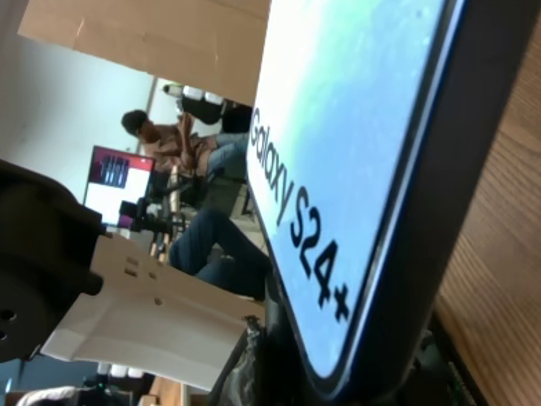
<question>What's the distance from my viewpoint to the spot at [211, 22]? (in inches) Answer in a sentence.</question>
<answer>Looking through the camera, the spot at [211, 22] is about 28.4 in away.</answer>
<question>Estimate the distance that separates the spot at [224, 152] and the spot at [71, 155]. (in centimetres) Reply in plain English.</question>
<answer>Straight-line distance, the spot at [224, 152] to the spot at [71, 155]: 120.4 cm.</answer>
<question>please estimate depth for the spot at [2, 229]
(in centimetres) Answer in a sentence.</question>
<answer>The spot at [2, 229] appears at a camera distance of 22.0 cm.</answer>
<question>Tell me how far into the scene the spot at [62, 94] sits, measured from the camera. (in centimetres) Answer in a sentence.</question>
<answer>Looking through the camera, the spot at [62, 94] is about 344.0 cm away.</answer>
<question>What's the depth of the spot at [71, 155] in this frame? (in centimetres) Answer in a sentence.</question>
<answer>The spot at [71, 155] is at a depth of 349.6 cm.</answer>
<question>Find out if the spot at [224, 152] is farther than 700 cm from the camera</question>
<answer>no</answer>
